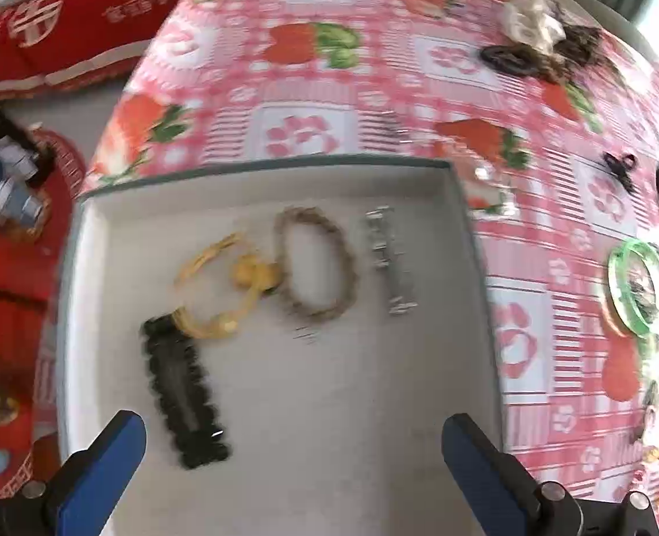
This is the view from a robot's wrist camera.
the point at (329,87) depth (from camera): 24.8 cm
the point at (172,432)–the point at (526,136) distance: 32.2 cm
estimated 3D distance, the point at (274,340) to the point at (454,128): 19.7 cm
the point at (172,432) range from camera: 15.0 cm
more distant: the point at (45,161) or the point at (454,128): the point at (45,161)
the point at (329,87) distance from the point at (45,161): 50.9 cm
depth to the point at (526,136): 24.4 cm
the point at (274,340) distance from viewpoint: 17.3 cm
